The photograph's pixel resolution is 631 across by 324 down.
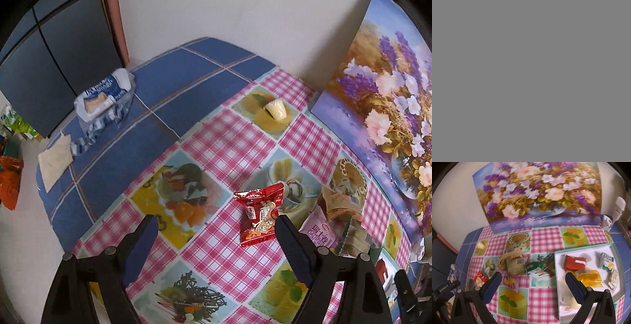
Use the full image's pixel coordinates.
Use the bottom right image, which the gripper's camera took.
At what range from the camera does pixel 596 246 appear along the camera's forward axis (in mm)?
215

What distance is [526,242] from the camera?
1.034 ft

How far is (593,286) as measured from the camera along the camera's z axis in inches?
5.59

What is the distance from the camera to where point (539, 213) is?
29.8cm

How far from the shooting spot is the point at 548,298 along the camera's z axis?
0.194m

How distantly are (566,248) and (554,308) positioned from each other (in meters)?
0.209

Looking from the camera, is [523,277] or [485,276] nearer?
[523,277]

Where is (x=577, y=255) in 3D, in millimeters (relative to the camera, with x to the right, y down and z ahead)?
(155, 20, 237)

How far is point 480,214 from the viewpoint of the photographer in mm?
405

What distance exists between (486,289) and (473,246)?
494 mm

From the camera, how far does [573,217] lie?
11.28 inches

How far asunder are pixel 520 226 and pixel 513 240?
8.1cm

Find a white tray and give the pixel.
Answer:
(558, 286)

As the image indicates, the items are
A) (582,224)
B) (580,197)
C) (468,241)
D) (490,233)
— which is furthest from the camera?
(468,241)

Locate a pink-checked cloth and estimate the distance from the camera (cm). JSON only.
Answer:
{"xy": [544, 238], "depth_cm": 30.8}

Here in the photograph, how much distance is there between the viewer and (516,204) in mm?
278

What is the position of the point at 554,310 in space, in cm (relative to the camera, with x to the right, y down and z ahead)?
(6.6, 18.2, 16.9)

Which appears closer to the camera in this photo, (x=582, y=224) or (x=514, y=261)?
(x=514, y=261)

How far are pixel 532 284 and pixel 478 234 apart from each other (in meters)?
0.512
